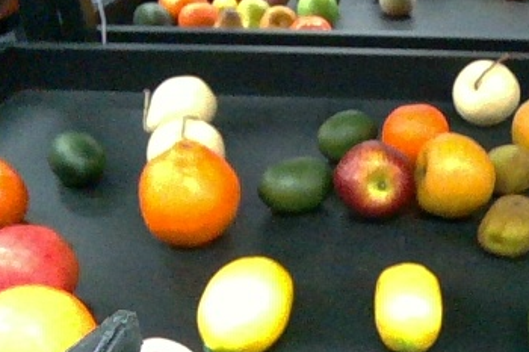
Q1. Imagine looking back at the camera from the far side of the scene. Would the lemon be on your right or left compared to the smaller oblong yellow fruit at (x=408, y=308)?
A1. right

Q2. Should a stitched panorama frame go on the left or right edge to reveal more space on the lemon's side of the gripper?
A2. left

